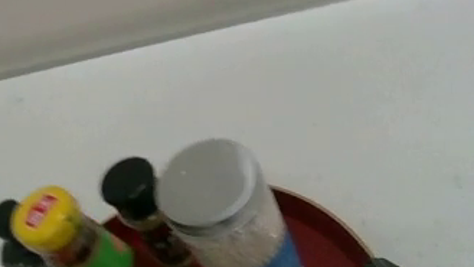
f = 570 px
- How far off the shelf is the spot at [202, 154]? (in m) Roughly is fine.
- 0.15 m
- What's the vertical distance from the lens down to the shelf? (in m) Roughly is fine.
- 0.38 m
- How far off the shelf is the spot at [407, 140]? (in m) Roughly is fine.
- 0.00 m
